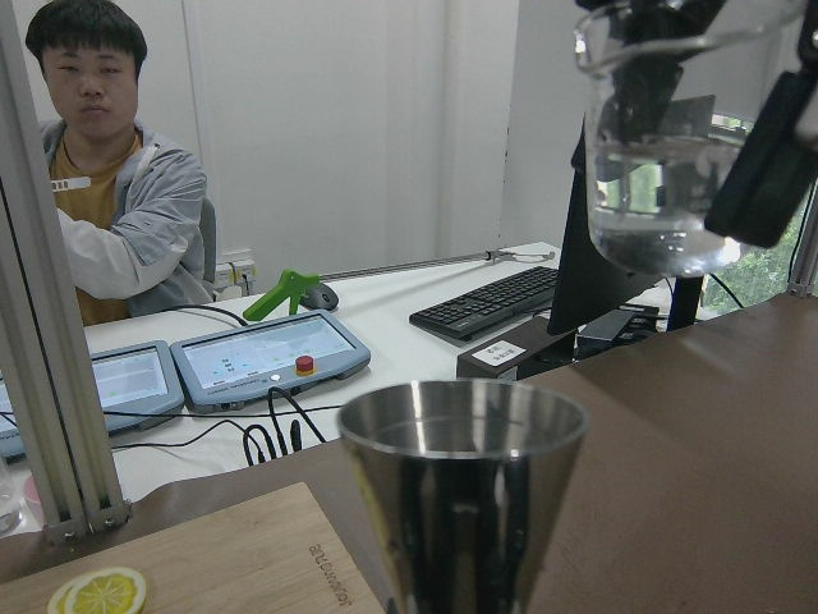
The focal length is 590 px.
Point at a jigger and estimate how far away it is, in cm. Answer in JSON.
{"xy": [464, 461], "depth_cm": 9.6}
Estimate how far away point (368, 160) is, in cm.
275.9
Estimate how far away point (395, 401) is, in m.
0.130
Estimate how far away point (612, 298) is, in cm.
97.6
